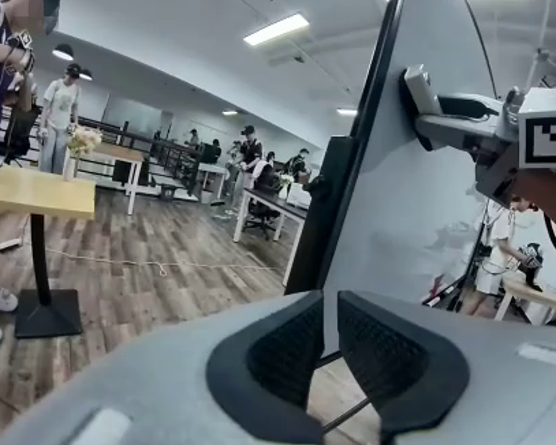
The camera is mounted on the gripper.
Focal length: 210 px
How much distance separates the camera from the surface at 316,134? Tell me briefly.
About 4.47 meters from the camera.
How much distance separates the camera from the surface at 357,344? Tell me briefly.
About 0.09 meters from the camera.
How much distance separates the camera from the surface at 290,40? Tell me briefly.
About 2.82 meters from the camera.
